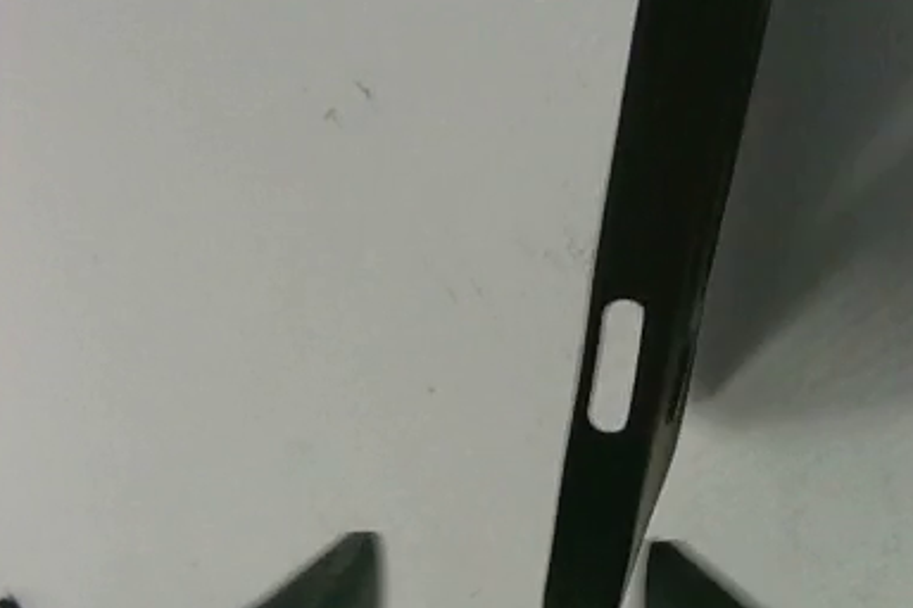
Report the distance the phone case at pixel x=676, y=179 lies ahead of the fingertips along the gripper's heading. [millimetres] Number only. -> 26
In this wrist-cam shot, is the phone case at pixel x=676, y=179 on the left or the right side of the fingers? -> right
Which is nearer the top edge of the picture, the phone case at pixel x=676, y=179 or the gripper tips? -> the phone case at pixel x=676, y=179
